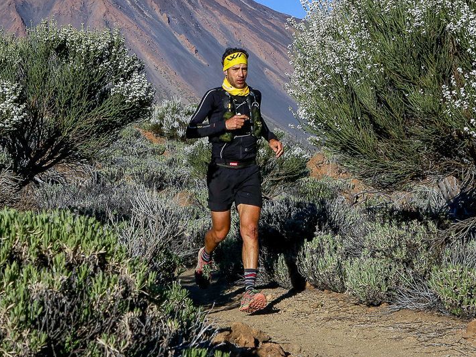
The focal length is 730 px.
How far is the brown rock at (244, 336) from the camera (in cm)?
395.1
